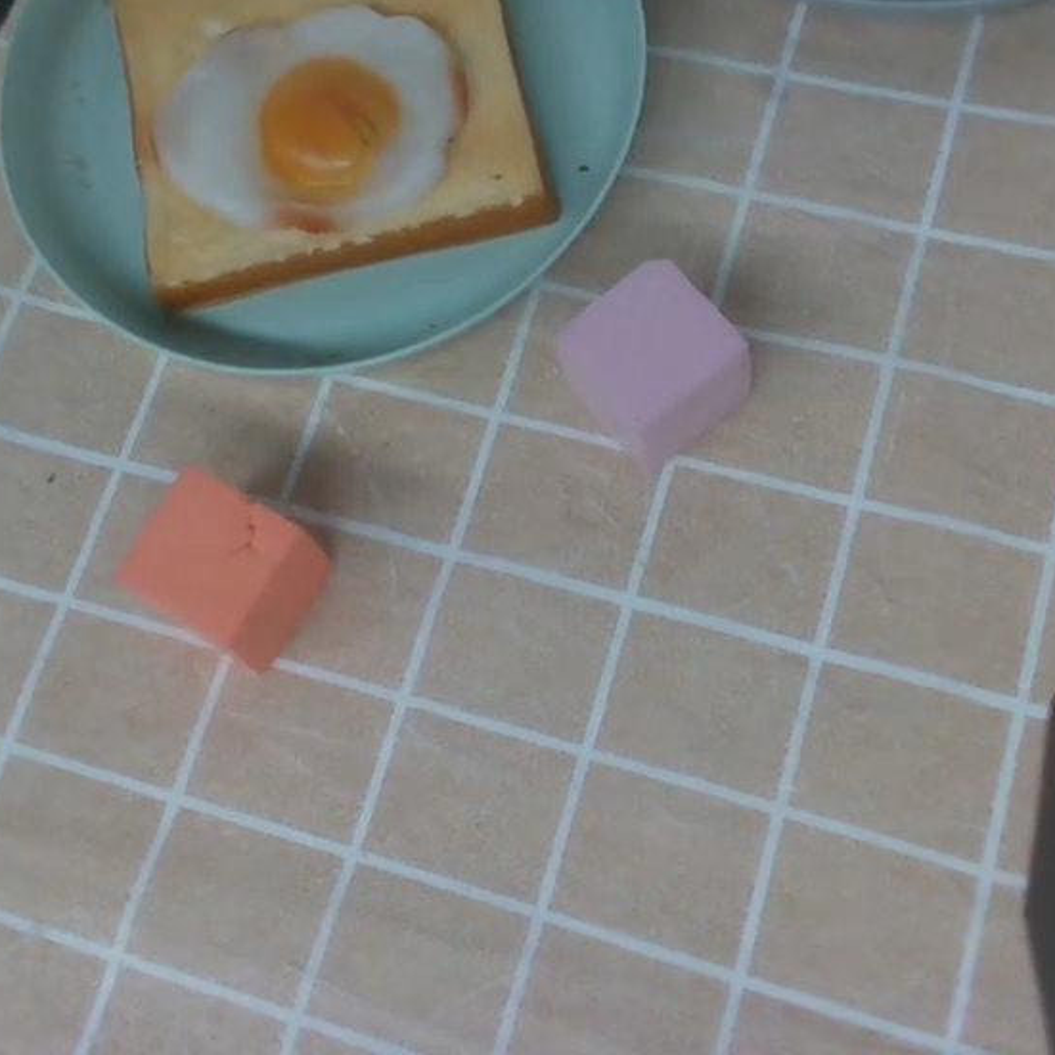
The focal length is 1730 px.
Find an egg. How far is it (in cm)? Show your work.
Location: (318, 104)
Edges: (160, 156), (463, 94)
Span in the image = √((463 - 160)² + (156 - 94)²) = 309 px
Physical span ≈ 8.7 cm
Depth = focal length · physical span / span in the image = 1730 · 8.7 / 309 = 48.7 cm
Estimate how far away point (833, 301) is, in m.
0.461
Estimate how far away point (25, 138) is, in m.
0.508
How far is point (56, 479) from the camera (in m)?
0.477
